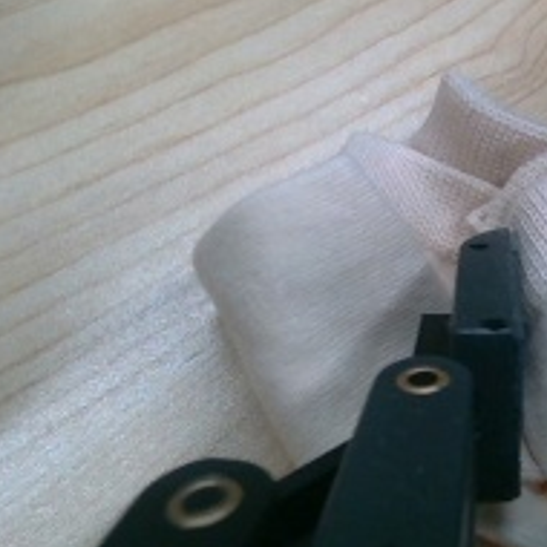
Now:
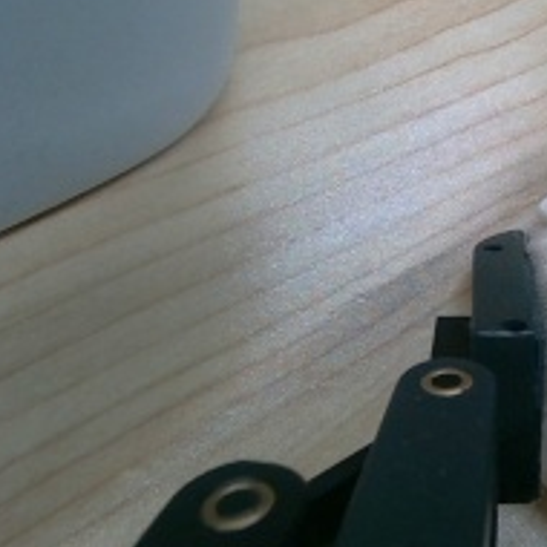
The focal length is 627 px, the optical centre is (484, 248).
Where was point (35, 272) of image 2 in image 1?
out of view
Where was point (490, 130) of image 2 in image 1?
[257, 149]
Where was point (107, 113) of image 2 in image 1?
out of view
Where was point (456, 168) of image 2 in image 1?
[215, 192]
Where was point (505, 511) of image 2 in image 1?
hidden
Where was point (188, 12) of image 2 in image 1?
out of view
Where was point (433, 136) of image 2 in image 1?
[190, 162]
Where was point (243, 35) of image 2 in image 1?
out of view
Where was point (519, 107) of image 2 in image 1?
[292, 121]
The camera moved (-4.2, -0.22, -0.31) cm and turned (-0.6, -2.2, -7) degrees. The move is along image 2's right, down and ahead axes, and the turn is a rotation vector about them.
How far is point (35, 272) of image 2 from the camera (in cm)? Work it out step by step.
In image 1: out of view, so can't triangulate
Estimated depth ≈ 9.8 cm
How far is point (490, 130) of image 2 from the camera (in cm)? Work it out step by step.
In image 1: (257, 149)
Lens distortion: small
Corrected for the turn = (257, 149) rotated by (0.6, 2.2, 7) degrees = (297, 118)
Shift in x = 297 − 490 = -193 px
Pixels from centre = 297 − 484 = -187 px
Depth = (focal length × move right − pixels from centre × move ahead) ÷ shift = (627 × (-4.2) − (-187) × (-0.31)) ÷ (-193) = (-2633.4 − 57.97) ÷ (-193) = -2691.37 ÷ (-193) = 13.9 cm
